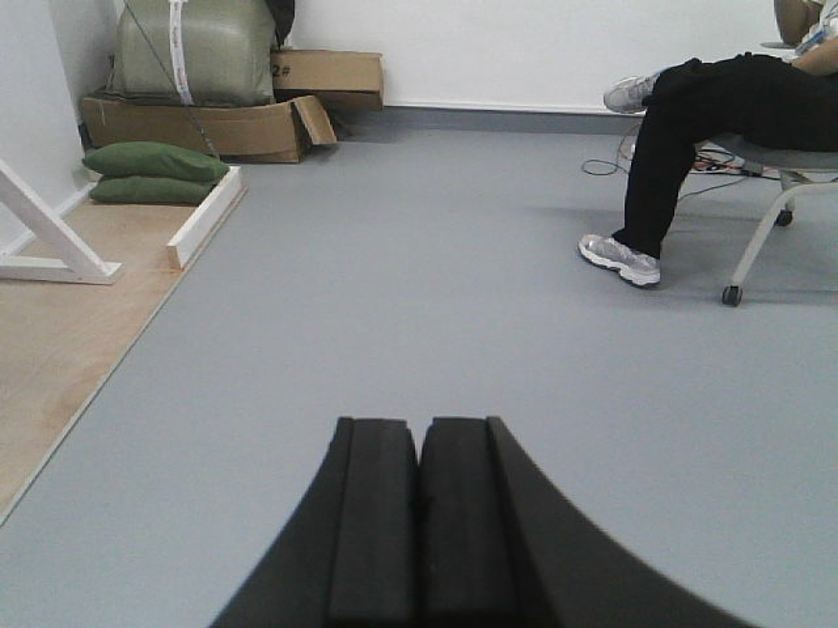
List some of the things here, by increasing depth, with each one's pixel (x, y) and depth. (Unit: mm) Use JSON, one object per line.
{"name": "wooden board", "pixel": [59, 343], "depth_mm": 1645}
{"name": "gray chair", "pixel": [791, 165], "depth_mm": 1756}
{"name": "white wooden frame", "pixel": [76, 262], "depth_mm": 1858}
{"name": "white gray sneaker", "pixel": [638, 268], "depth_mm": 1955}
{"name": "white gray sneaker", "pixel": [625, 97], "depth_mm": 2053}
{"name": "white wooden frame", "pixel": [211, 212], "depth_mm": 2213}
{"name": "green sandbag", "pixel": [144, 158], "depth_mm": 2315}
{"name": "green sandbag", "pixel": [118, 190], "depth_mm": 2344}
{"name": "green sandbag", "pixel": [227, 43], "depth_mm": 2590}
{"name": "cardboard box", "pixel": [282, 131], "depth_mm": 2730}
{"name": "cardboard box", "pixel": [339, 80], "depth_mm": 2877}

